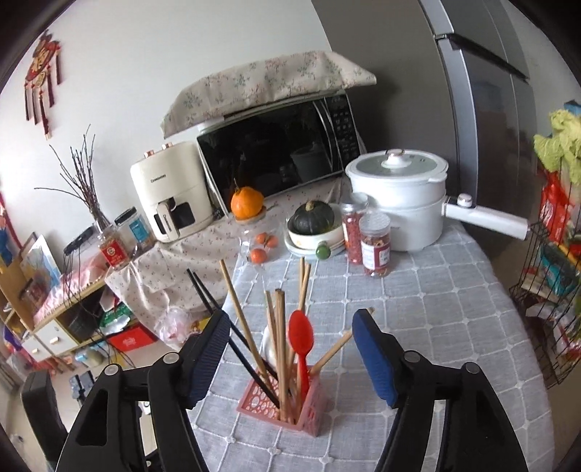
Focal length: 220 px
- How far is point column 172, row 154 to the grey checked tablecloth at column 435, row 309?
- Just about 735 mm.
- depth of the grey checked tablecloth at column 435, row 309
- Somewhere near 318 mm.
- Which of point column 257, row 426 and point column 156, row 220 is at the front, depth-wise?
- Point column 257, row 426 sits closer.
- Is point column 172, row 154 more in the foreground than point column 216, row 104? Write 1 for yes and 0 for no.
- 0
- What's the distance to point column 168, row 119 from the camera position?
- 385 mm.
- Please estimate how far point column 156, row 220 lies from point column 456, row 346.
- approx 796 mm
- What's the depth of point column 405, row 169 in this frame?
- Maybe 385 mm.
